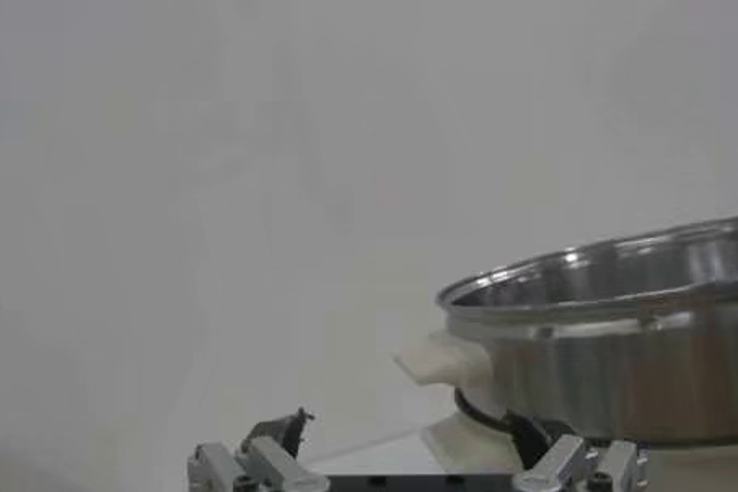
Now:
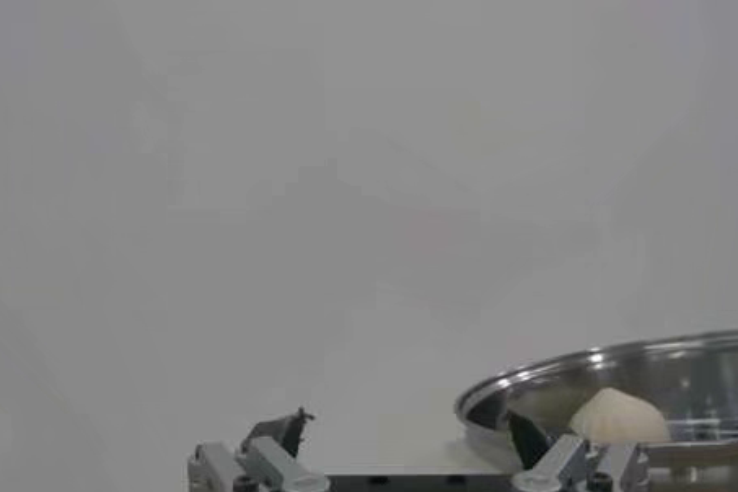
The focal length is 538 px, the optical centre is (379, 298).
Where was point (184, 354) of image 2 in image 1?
[162, 282]
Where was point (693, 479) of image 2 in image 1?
[659, 327]
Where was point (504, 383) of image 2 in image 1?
[483, 282]
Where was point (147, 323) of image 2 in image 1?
[121, 252]
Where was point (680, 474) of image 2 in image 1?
[647, 323]
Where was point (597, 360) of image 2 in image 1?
[571, 260]
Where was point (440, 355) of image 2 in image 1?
[417, 273]
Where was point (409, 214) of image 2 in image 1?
[382, 131]
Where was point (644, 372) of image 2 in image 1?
[615, 268]
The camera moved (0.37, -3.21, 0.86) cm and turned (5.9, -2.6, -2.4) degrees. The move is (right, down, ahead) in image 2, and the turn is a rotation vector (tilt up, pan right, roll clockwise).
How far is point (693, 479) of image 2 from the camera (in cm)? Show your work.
Same point in image 1: (659, 327)
Lens distortion: small
With the camera's turn undone = (659, 327) rotated by (-5.9, 2.6, 2.4) degrees = (692, 397)
Disparity in y = 397 - 479 = -82 px
Pixels from centre = 397 - 298 = 99 px
Depth = (focal length * move down - pixels from centre * move ahead) / disparity = (538 * (-3.21) - 99 * 0.86) / (-82) = (-1726.98 - 85.14) / (-82) = -1812.12 / (-82) = 22.1 cm
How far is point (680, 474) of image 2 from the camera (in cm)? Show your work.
Same point in image 1: (647, 323)
Lens distortion: small
With the camera's turn undone = (647, 323) rotated by (-5.9, 2.6, 2.4) degrees = (679, 392)
Disparity in y = 392 - 474 = -82 px
Pixels from centre = 392 - 298 = 94 px
Depth = (focal length * move down - pixels from centre * move ahead) / disparity = (538 * (-3.21) - 94 * 0.86) / (-82) = (-1726.98 - 80.84) / (-82) = -1807.82 / (-82) = 22.0 cm
